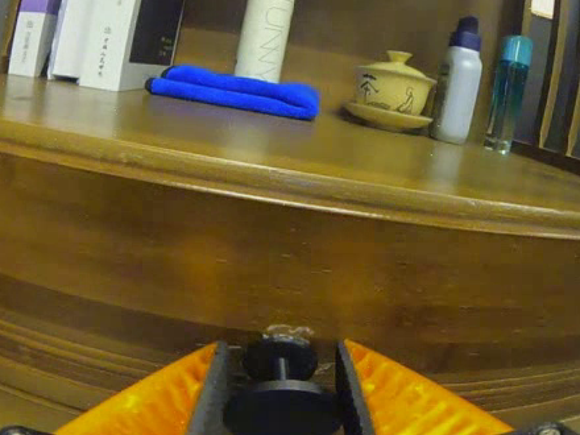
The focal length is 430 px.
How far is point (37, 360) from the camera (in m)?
0.151
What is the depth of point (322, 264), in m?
0.147
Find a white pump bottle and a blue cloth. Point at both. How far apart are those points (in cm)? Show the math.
White pump bottle: at (265, 27), depth: about 36.5 cm
Blue cloth: at (289, 99), depth: about 33.2 cm
Offset across the image: about 8.4 cm
Depth offset = 36.5 - 33.2 = 3.3 cm
Total distance = sqrt(offset across the image^2 + depth offset^2) = sqrt(8.4^2 + 3.3^2) = 9.0 cm
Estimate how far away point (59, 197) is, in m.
0.139
